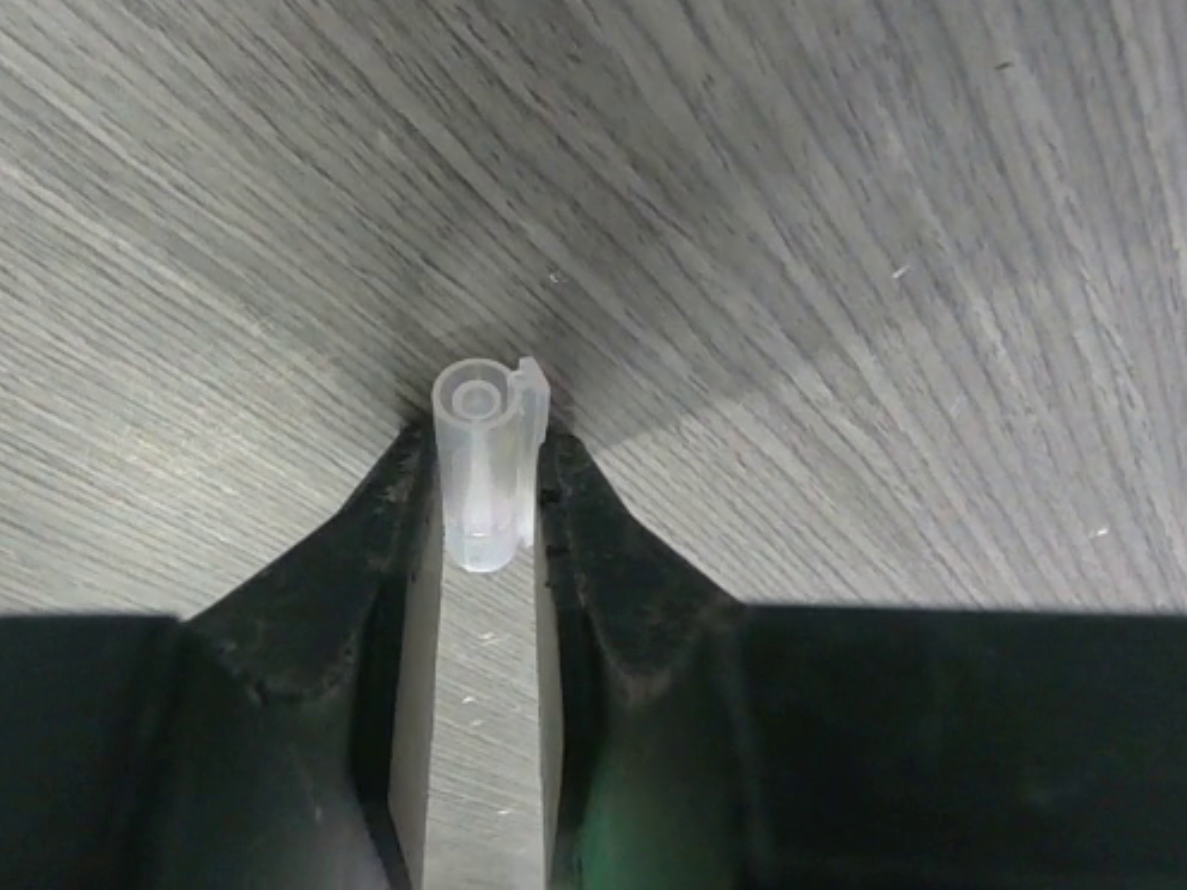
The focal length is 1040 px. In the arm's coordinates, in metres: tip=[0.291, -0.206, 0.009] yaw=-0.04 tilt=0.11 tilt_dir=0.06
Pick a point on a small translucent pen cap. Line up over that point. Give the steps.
Small translucent pen cap: at (487, 398)
Going straight down, the gripper lands at: (480, 446)
Error right in the image ≈ 0.001 m
Error up in the image ≈ 0.017 m
Image right, in the arm's axes = (cos(yaw), sin(yaw)) = (cos(-0.04), sin(-0.04)) = (0.999, -0.040)
Image up, in the arm's axes = (-sin(yaw), cos(yaw)) = (0.040, 0.999)
Move = error right × image right + error up × image up = 0.001 × (0.999, -0.040) + 0.017 × (0.040, 0.999) = (0.002, 0.017) m
New position = tip + move = (0.291, -0.206) + (0.002, 0.017) = (0.293, -0.189) m
Distance to move = √(0.002² + 0.017²) = 0.017 m
Lined up before the move (within 0.02 m)? 0.017 < 0.02, so yes
